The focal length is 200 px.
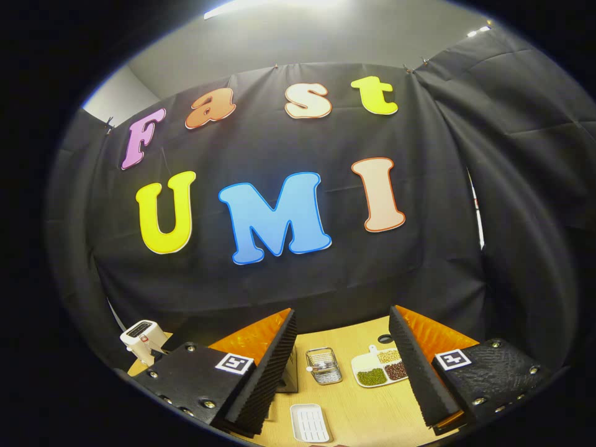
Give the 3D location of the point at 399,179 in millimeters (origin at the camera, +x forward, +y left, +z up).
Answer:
(657, -371, 190)

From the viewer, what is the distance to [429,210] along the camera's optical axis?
635 mm

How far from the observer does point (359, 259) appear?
0.66 metres

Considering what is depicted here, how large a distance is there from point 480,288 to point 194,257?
1.11 metres

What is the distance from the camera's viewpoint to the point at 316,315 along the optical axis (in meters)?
0.65

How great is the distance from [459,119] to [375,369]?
3.404ft

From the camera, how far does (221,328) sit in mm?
653

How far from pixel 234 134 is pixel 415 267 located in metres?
0.90

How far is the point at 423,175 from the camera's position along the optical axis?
25.09 inches

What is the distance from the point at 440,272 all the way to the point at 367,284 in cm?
30.6

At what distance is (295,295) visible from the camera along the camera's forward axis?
0.66 metres

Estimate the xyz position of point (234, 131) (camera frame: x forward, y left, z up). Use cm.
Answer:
(65.5, 25.7, 38.4)

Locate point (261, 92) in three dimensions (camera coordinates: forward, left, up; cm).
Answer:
(65.7, 19.1, 61.6)

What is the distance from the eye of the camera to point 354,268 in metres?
0.66

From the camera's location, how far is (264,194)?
2.187 feet

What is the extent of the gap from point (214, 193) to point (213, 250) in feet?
0.73

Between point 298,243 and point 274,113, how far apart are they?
565mm

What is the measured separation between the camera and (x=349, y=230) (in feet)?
2.19
